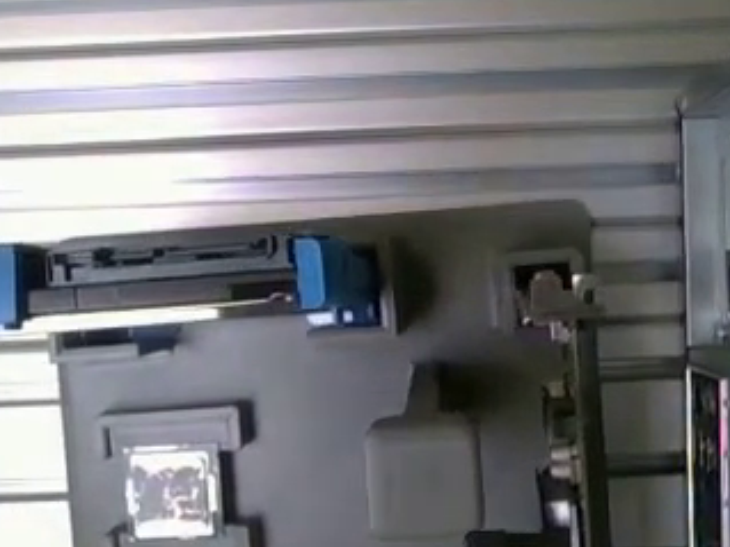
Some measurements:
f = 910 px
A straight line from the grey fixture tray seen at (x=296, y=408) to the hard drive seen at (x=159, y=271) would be 155 millimeters long.
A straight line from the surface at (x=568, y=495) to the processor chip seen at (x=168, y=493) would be 157 millimeters long.
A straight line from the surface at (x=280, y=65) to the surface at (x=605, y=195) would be 142 millimeters long.
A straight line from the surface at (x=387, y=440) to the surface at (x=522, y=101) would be 187 millimeters long.
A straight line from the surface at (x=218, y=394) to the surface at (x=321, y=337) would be 47 millimeters long.
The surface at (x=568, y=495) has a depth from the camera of 291 millimeters.
